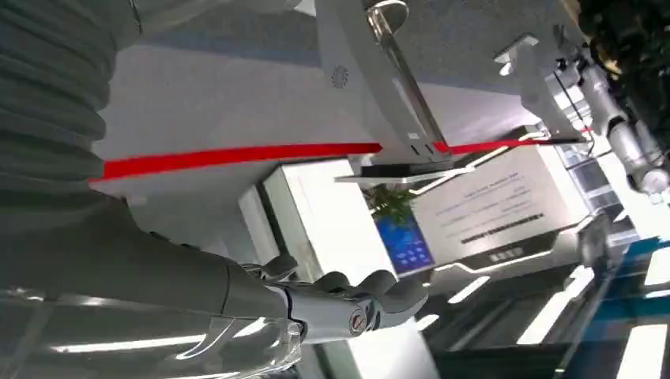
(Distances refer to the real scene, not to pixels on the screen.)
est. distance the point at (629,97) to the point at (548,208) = 5.87 m
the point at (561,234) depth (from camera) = 6.46 m
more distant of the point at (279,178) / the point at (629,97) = the point at (279,178)
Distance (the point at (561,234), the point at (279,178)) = 5.79 m
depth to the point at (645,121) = 1.46 m
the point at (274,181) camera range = 3.60 m
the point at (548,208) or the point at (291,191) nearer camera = the point at (291,191)
